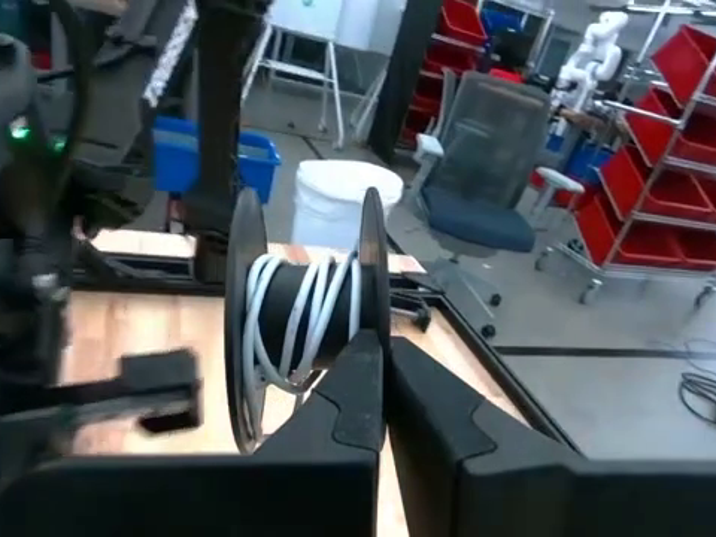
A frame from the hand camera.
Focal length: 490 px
### Taking depth into account, what's the distance between the reel at (303, 322) and the spot at (108, 434)?
1.3 ft

### depth of the spot at (604, 240)
Somewhere near 9.6 ft.

### Checking: how far is the reel at (303, 322) from my camera right now?
It's 0.4 ft away.

### I'd like the distance from the camera to the spot at (695, 137).
9.0 ft from the camera.

### Please verify whether the lens is less than 3 ft from the spot at (108, 434). Reply YES or NO.
YES.

